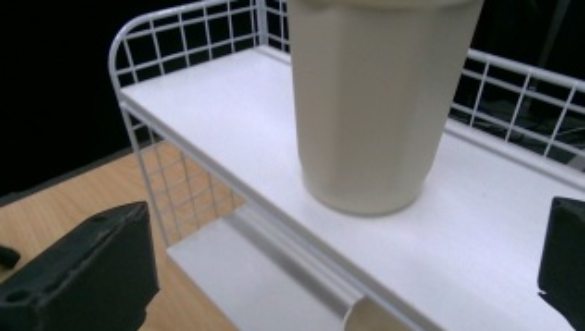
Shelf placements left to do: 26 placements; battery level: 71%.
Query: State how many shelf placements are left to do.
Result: There are 26 placements left to do.
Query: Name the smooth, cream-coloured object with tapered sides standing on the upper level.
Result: A tall cup
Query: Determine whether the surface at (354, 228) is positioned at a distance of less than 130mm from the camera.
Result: No
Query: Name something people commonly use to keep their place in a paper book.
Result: A bookmark
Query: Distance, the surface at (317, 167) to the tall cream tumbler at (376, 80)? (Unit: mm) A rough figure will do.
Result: 62
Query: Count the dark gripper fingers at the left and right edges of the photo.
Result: There are two dark gripper fingers.
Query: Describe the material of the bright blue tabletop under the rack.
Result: The tabletop is not blue; it is light brown and looks like wood.
